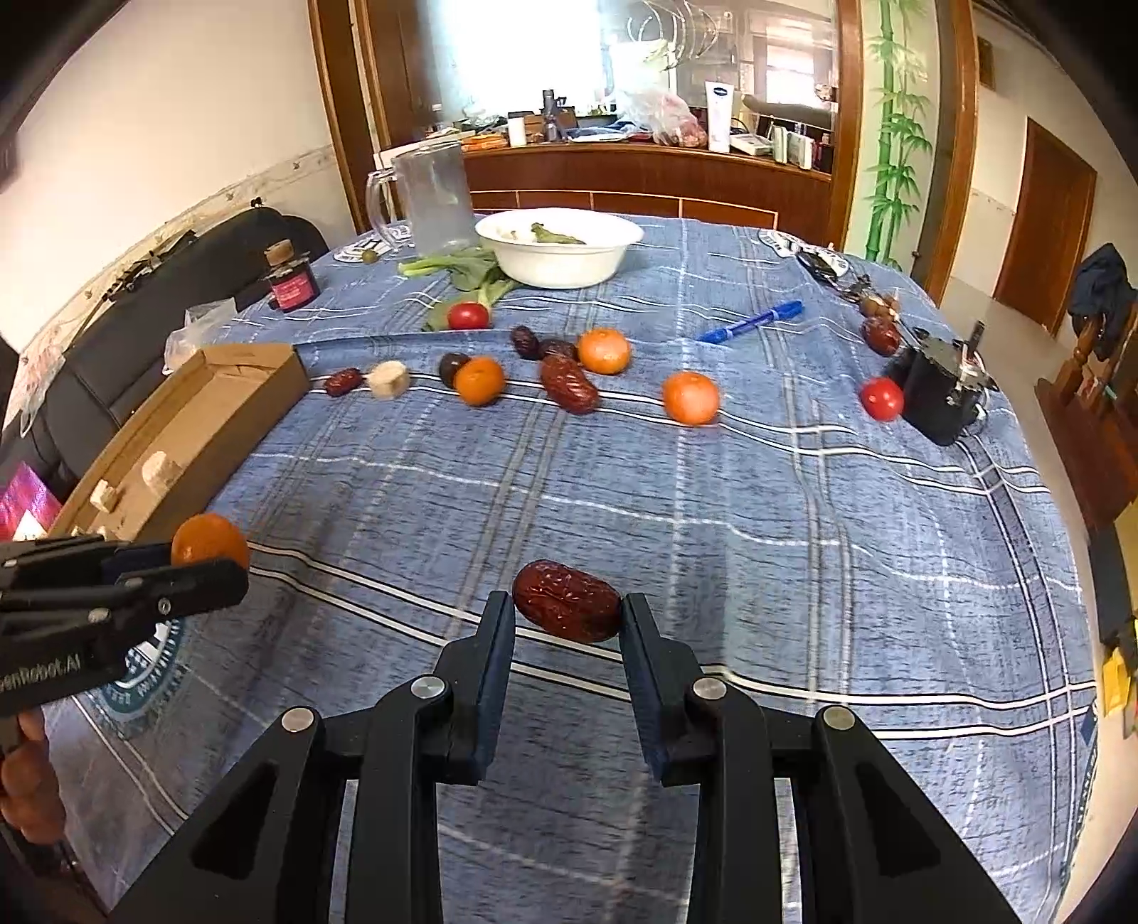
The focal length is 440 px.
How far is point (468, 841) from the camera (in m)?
0.116
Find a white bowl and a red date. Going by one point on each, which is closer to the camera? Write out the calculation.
White bowl: at (527, 261), depth ≈ 33.3 cm
Red date: at (570, 604), depth ≈ 11.1 cm
Comparison: 11.1 < 33.3
Closer: red date
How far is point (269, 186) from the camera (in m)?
1.010
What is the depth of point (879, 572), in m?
0.164
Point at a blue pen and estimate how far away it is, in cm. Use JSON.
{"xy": [791, 309], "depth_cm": 32.1}
